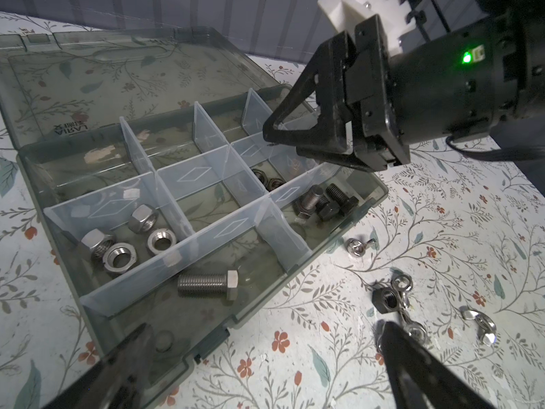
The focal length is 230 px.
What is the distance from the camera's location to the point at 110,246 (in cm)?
18.9

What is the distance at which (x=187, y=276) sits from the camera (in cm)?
19.0

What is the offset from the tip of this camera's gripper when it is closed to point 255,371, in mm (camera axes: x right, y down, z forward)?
(-12, 77, 92)

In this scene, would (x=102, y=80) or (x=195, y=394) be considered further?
(x=102, y=80)

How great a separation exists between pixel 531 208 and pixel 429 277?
0.355 meters

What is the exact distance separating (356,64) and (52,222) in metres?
0.223

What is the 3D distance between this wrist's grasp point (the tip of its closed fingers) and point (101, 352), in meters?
0.104

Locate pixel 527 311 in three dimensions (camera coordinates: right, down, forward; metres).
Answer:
(0.343, 0.134, 0.316)

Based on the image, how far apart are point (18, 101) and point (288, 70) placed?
387mm

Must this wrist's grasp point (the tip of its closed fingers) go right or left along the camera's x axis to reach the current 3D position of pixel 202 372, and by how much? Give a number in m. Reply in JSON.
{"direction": "left", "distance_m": 0.052}

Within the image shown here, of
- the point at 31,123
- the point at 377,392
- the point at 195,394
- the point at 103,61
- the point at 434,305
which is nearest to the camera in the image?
the point at 195,394

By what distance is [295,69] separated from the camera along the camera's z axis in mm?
449

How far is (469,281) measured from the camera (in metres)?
0.311

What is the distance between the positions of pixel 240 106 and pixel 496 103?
240 mm

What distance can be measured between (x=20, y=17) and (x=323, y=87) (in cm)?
43.3

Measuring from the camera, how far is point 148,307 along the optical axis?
7.24 inches

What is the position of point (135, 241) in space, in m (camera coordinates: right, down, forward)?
(-0.123, 0.031, 0.202)

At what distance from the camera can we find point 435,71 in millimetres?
128

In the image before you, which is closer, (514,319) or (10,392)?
(10,392)

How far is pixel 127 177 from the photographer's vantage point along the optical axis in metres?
0.232

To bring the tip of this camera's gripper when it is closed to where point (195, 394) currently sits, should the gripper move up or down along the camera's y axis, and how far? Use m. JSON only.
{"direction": "down", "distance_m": 0.081}

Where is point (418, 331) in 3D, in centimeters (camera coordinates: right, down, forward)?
(14.7, 12.0, 23.5)

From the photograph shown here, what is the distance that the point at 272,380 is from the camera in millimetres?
187

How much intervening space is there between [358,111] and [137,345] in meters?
0.158

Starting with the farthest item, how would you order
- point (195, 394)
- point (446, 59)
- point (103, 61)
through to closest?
1. point (103, 61)
2. point (195, 394)
3. point (446, 59)

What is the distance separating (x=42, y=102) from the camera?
9.59 inches

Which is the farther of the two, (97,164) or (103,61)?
(103,61)
